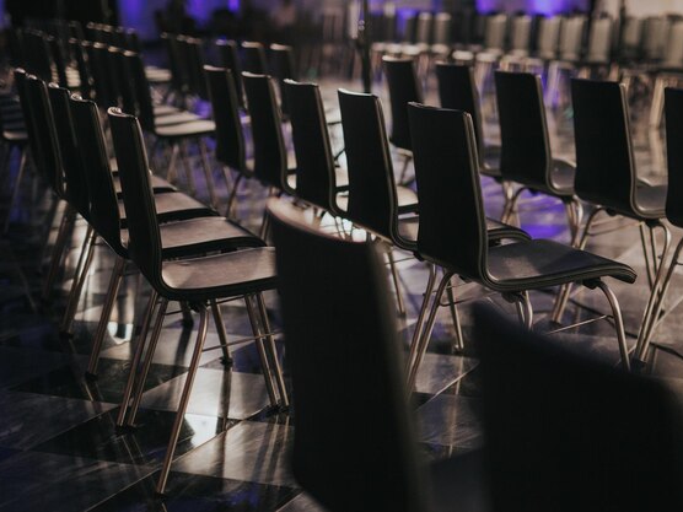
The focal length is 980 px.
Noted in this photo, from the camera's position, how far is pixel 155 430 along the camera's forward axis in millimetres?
3137

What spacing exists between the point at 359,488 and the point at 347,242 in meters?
0.42

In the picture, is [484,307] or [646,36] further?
[646,36]

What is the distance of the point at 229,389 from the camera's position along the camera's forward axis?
3445mm

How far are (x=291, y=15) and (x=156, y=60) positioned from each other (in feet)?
8.36

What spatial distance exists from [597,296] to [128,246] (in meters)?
2.18

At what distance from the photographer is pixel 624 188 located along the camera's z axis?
3.61 m

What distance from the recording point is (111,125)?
298 cm

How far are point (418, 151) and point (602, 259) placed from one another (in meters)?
0.67

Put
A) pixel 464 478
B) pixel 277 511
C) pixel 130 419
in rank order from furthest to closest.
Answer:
1. pixel 130 419
2. pixel 277 511
3. pixel 464 478

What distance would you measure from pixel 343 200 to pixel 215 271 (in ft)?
3.62

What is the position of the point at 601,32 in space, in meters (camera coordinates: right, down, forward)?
(2.85, -2.45, 10.74)

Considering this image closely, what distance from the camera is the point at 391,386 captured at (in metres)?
1.45

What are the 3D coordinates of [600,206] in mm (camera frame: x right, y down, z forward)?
(1009, -192, 3820)

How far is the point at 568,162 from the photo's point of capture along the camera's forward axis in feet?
15.0

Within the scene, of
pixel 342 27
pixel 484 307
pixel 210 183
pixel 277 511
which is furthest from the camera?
pixel 342 27

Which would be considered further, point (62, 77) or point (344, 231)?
point (62, 77)

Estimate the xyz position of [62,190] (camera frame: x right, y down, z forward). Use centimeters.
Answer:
(-114, -27, 403)

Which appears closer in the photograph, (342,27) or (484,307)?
(484,307)

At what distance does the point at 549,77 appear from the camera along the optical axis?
39.6ft

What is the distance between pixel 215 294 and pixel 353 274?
1.48 metres

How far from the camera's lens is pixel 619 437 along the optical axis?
1.08 meters

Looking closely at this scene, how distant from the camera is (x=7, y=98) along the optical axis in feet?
24.1
